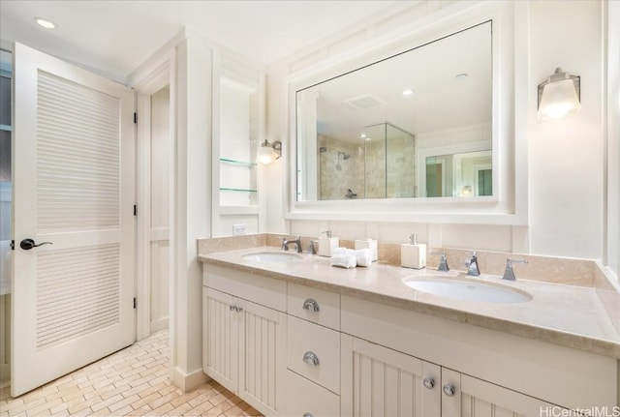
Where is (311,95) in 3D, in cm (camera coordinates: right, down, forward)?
(1, -83, 208)

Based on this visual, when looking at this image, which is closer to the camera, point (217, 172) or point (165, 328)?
point (217, 172)

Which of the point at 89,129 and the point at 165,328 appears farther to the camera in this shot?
the point at 165,328

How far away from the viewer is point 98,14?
64.1 inches

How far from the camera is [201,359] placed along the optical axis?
1844mm

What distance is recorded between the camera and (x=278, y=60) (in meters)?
2.18

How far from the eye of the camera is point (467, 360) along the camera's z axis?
0.85 m

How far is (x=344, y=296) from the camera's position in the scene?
3.76 ft

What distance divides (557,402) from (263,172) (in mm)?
2007

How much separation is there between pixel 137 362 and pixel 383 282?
2043 mm

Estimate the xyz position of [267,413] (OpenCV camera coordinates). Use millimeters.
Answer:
(-212, 1035, 1425)

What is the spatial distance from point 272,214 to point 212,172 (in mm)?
574

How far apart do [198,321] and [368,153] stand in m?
1.54

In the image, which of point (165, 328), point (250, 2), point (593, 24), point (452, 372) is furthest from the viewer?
point (165, 328)

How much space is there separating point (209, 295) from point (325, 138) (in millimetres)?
1321

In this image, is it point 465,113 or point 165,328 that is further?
point 165,328

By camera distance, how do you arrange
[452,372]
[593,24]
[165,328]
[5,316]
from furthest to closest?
[165,328], [5,316], [593,24], [452,372]

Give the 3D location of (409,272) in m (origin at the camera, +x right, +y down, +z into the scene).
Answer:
(0.48, 0.31, 1.36)

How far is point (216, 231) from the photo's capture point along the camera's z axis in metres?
1.93

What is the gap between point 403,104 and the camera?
1.67 meters

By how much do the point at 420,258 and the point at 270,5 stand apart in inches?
62.6

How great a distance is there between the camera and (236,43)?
1.94m

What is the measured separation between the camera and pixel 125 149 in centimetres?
228
